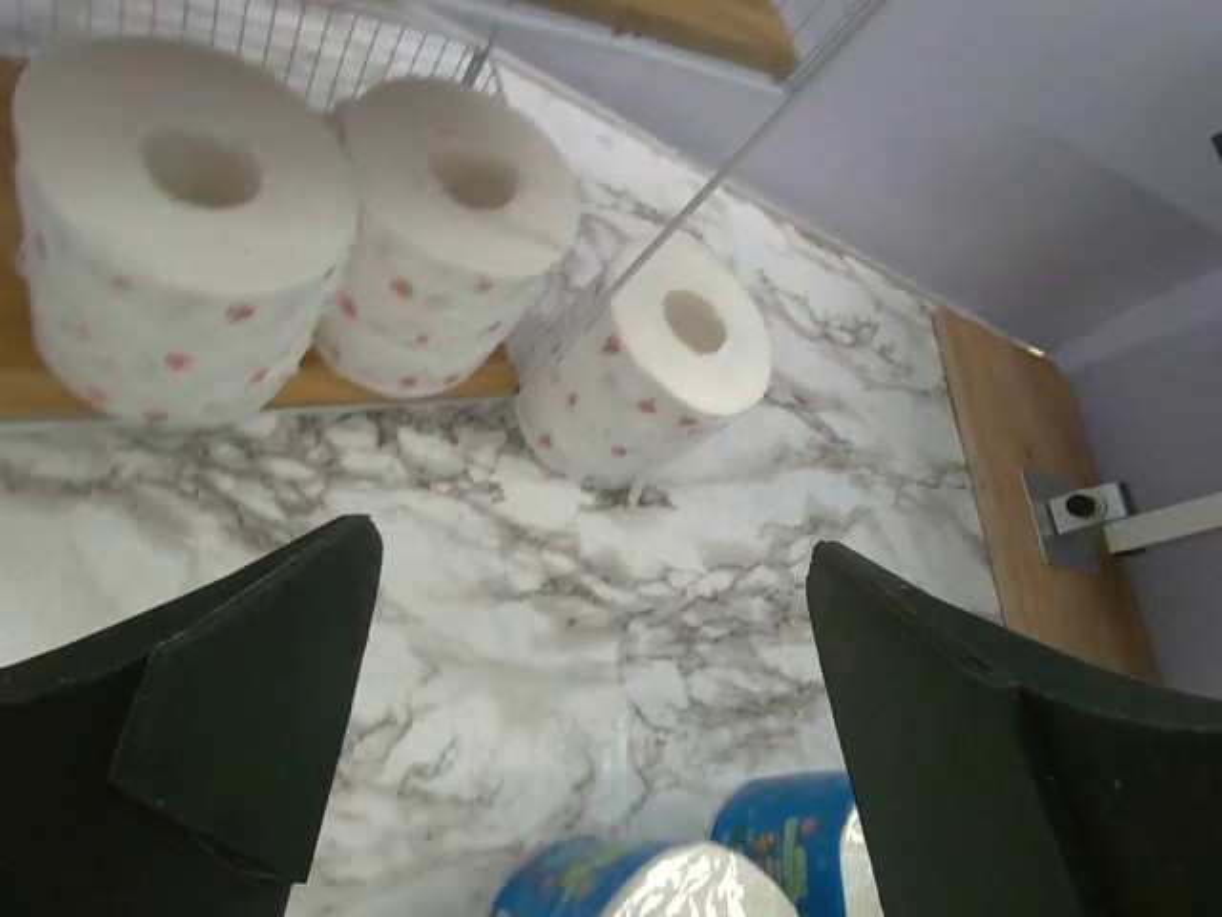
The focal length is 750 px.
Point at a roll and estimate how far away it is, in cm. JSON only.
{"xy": [638, 373], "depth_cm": 37.1}
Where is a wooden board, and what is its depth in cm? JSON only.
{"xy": [1016, 411], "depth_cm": 79.0}
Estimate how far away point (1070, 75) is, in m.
0.588
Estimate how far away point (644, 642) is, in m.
0.445
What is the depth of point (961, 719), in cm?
8.2
